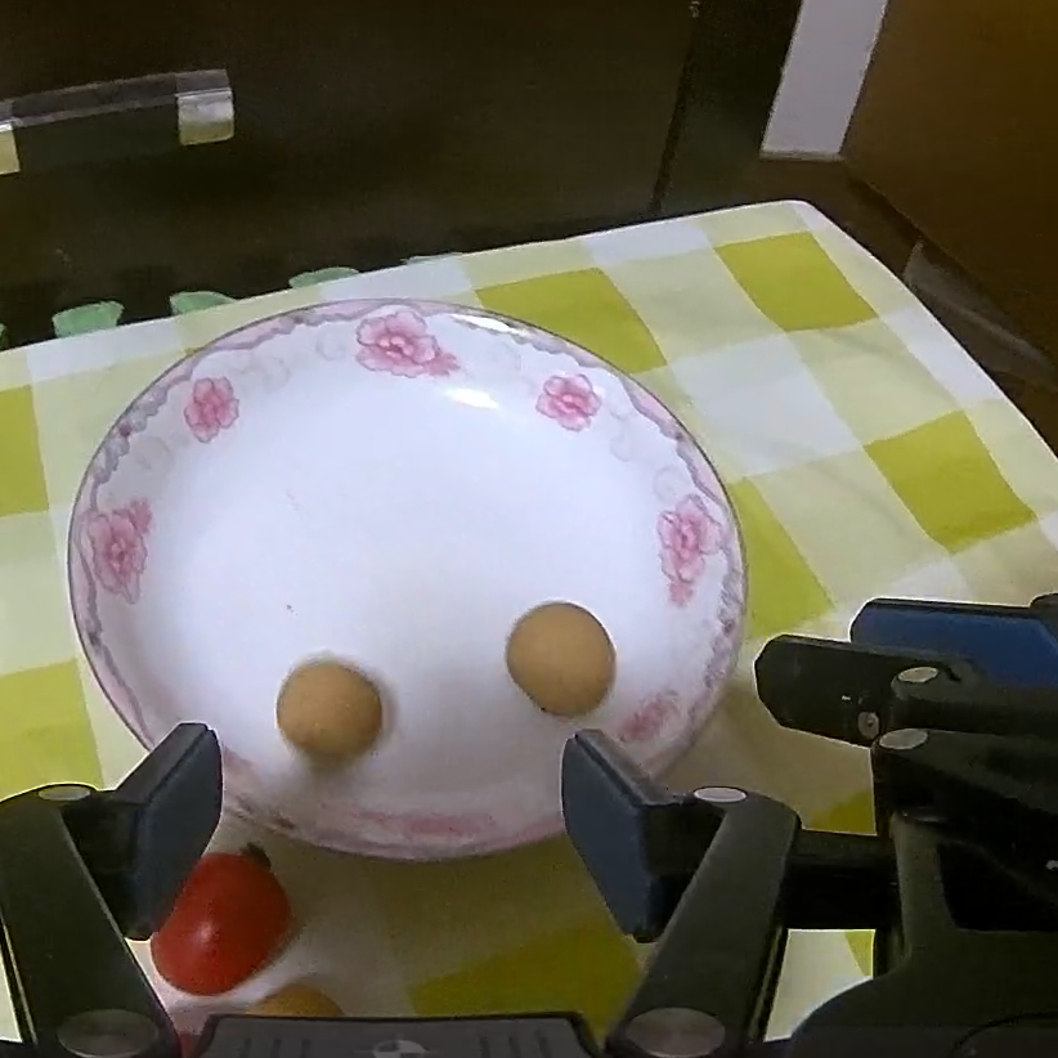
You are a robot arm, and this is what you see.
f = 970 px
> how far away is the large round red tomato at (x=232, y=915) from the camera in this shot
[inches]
Somewhere near 7.7 inches.
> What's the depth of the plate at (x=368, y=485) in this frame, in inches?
Approximately 11.6 inches.
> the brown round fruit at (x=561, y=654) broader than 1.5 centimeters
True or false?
True.
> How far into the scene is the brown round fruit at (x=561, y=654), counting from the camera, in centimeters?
The camera is 23.7 centimeters from the brown round fruit at (x=561, y=654).
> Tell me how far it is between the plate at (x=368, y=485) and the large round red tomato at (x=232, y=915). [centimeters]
About 14.1 centimeters.
